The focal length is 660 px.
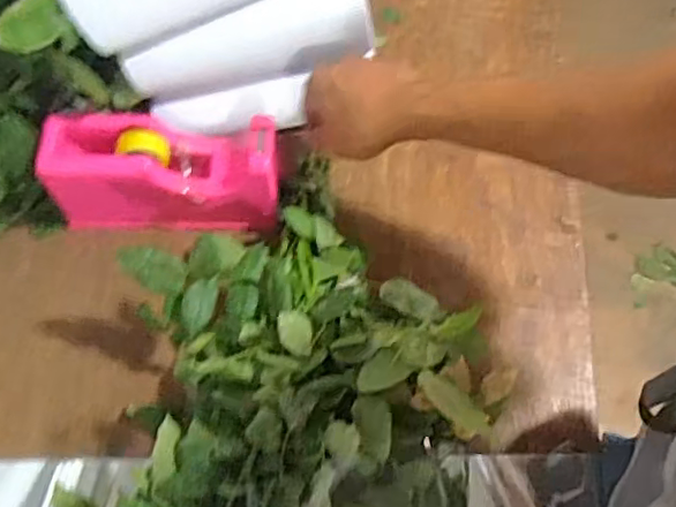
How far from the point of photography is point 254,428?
44.2cm

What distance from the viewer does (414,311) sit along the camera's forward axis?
0.52 meters

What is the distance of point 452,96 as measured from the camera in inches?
18.02

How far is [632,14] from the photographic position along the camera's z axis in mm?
1701

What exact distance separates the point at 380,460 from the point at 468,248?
0.819ft

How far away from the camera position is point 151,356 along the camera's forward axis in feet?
1.83

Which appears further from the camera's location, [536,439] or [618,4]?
[618,4]

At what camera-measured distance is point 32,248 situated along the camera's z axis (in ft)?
1.97

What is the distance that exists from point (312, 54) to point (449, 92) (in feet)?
0.57

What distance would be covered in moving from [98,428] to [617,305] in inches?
46.09

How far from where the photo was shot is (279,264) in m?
0.55

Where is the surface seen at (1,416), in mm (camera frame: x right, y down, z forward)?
(-268, 130, 526)

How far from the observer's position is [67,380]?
0.54 m

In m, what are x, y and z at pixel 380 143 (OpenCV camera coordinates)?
(0.032, -0.083, 0.496)

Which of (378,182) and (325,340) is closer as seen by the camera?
(325,340)

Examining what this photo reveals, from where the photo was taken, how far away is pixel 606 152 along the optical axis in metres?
0.41

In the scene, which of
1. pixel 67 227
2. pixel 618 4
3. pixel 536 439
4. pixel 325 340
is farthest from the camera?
pixel 618 4

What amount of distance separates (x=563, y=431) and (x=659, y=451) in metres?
0.11

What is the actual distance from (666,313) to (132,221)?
1.17m

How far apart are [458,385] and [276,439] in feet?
0.45

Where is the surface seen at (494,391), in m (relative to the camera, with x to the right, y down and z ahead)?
(0.115, 0.101, 0.485)

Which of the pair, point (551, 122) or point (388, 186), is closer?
point (551, 122)

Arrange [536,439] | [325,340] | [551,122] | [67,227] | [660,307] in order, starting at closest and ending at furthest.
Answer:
[551,122] → [325,340] → [536,439] → [67,227] → [660,307]
